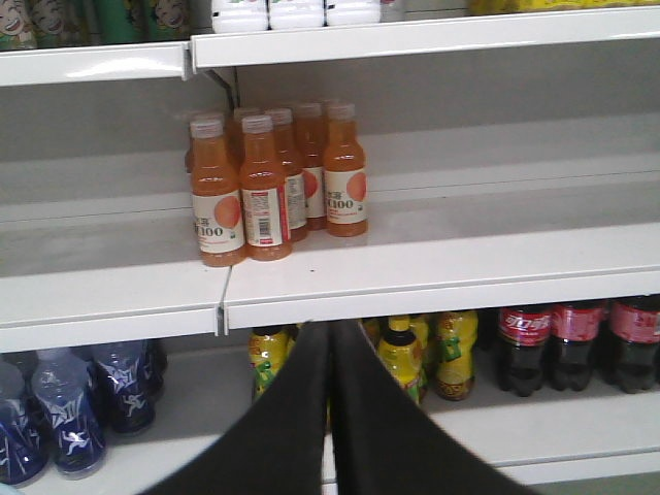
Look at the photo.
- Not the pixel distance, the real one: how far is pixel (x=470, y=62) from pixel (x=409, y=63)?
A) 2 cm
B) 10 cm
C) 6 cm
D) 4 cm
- B)
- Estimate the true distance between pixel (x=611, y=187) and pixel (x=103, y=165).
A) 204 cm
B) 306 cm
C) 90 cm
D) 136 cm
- C)
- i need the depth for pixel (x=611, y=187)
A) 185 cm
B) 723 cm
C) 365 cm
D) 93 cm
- D)
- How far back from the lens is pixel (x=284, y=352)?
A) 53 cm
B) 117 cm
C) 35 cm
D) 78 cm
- D)
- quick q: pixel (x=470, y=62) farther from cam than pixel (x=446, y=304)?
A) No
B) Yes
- B)
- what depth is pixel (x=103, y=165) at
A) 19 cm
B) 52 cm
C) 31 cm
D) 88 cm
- D)
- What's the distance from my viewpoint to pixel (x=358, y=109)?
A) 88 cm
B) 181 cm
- A)
